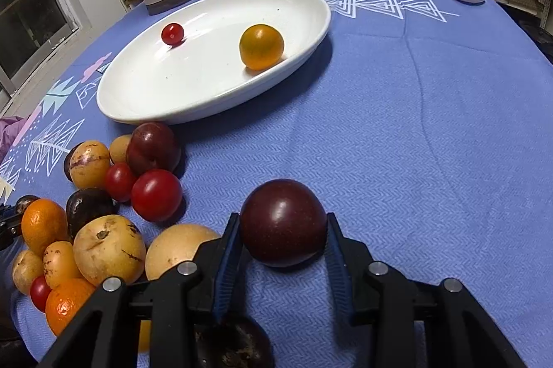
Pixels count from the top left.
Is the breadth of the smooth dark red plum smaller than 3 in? Yes.
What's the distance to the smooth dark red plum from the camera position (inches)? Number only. 4.0
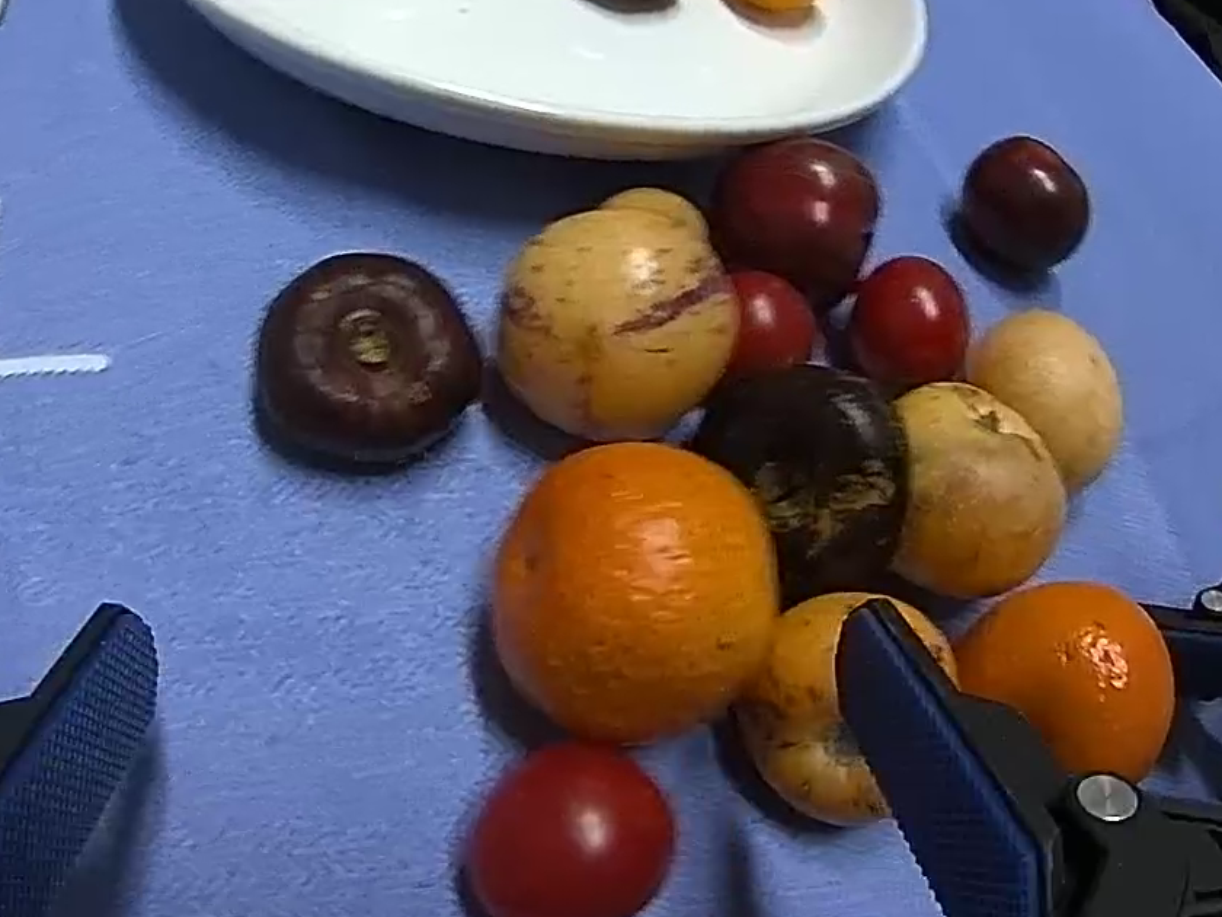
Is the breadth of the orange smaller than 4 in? Yes.
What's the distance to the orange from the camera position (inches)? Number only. 4.7
